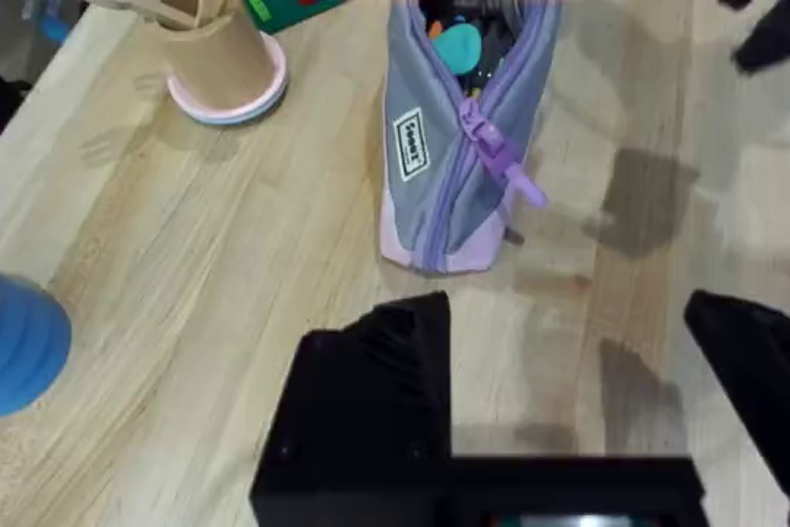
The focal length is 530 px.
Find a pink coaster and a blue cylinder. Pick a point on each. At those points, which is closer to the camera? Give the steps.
Pink coaster: at (280, 65), depth ≈ 36.8 cm
Blue cylinder: at (16, 347), depth ≈ 27.0 cm
Depths: 27.0 < 36.8
Answer: blue cylinder
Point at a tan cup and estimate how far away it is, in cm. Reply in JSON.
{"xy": [220, 51], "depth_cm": 31.7}
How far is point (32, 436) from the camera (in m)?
0.29
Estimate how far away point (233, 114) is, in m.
0.35
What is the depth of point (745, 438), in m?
0.29
